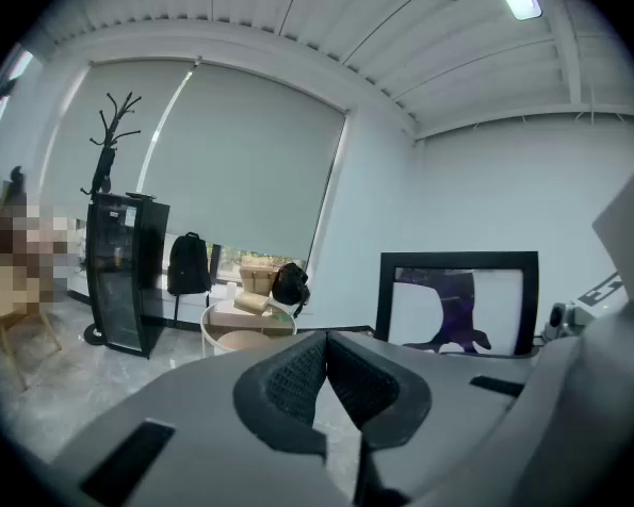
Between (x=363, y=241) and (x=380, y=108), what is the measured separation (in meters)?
1.69

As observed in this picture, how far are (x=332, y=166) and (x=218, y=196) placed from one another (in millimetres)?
1223

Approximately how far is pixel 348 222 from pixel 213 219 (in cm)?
131.3

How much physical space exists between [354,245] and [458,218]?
48.43 inches

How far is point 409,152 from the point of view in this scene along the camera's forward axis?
1.87 m

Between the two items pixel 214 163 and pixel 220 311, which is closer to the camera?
pixel 220 311

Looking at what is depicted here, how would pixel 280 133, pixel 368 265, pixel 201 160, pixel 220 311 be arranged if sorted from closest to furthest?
pixel 220 311 → pixel 201 160 → pixel 280 133 → pixel 368 265

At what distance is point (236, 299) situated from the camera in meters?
1.14

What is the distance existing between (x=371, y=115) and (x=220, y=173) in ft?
5.90

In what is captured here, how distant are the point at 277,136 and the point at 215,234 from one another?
1131 mm

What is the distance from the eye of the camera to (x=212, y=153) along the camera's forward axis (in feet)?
3.95

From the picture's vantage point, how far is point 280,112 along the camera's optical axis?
1.35 meters

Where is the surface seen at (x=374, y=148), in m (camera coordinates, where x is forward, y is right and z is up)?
(1.624, 0.659, 1.230)

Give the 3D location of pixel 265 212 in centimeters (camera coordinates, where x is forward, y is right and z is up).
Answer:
(151.2, -49.7, 39.7)

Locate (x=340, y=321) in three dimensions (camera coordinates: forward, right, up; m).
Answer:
(1.867, 0.280, -0.827)

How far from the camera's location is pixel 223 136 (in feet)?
3.95

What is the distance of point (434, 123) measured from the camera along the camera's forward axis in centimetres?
151.7

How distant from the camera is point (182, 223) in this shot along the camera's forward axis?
1.22 m

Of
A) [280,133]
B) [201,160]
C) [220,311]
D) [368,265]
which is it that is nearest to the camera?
[220,311]

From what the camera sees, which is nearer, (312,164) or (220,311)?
(220,311)

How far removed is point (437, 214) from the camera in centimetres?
162.3

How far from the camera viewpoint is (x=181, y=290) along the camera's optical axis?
107.6 centimetres
